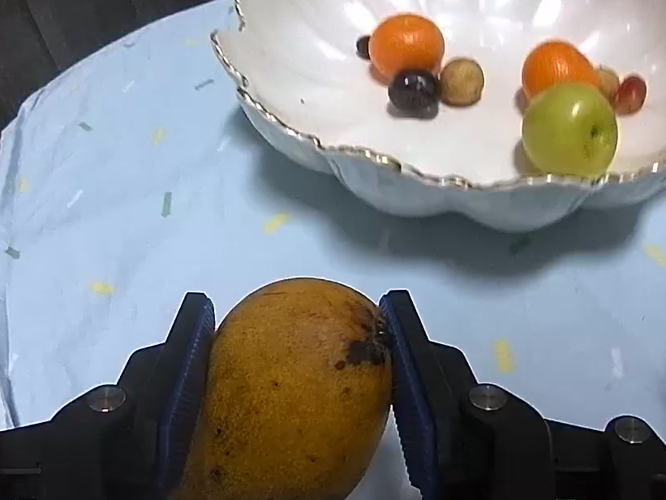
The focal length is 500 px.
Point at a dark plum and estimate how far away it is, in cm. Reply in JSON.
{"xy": [414, 91], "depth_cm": 25.9}
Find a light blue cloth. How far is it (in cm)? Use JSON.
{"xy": [153, 194], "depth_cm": 26.9}
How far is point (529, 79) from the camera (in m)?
0.24
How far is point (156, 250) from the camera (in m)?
0.24
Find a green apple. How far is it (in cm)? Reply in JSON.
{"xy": [569, 127], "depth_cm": 19.6}
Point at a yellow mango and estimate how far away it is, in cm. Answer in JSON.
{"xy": [290, 407], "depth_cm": 8.8}
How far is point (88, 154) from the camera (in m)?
0.30
